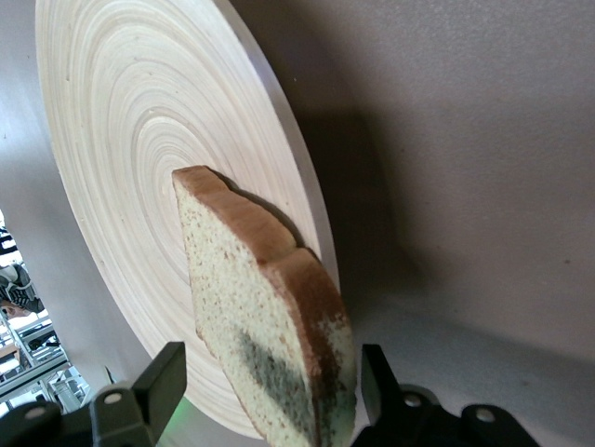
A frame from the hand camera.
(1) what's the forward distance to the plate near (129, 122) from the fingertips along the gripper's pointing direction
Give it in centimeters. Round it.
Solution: Still 9 cm.
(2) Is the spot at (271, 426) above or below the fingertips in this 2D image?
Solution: In the 2D image, the spot at (271, 426) is below the fingertips.
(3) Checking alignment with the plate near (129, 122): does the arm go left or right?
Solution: Left, as far as I can tell.
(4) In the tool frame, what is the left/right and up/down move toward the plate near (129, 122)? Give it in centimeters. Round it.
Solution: Shift 10 cm left and 12 cm up.
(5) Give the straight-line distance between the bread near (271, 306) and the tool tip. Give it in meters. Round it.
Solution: 0.05 m, roughly.
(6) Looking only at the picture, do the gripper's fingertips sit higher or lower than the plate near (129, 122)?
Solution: In the picture, the gripper's fingertips appear lower than the plate near (129, 122).
